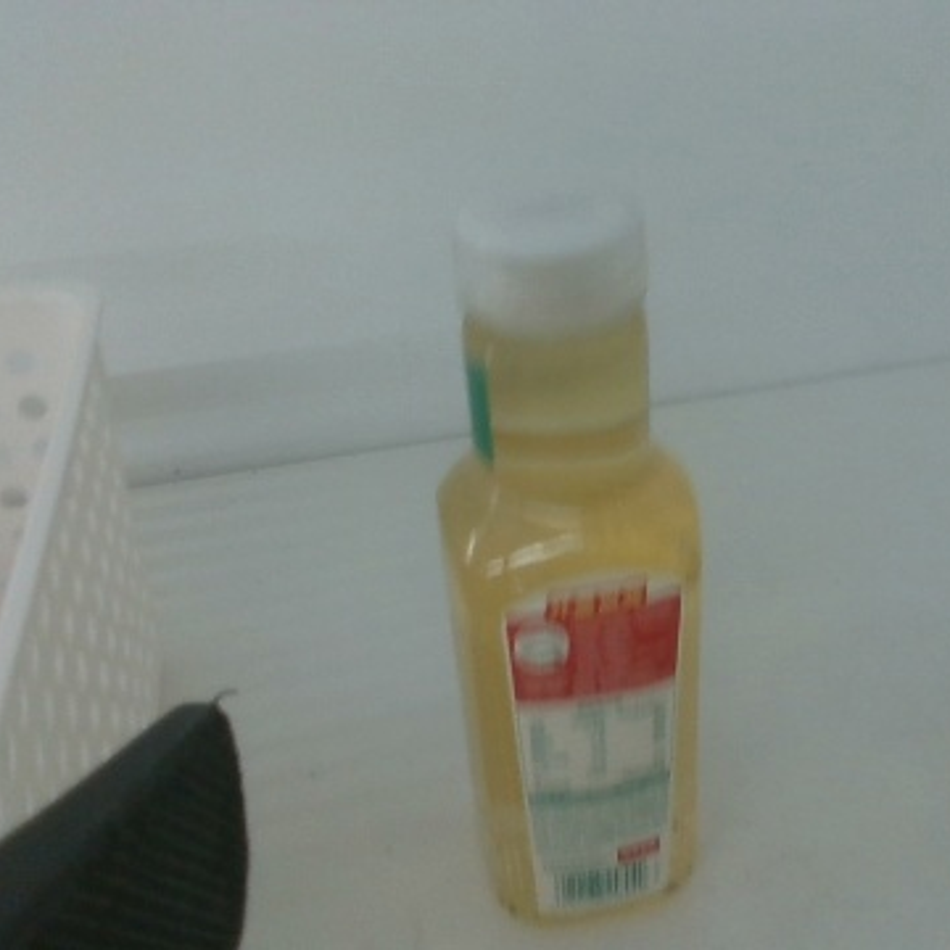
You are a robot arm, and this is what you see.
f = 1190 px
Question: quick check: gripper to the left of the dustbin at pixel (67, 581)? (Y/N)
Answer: N

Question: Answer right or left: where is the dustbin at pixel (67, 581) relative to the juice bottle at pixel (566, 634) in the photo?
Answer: left

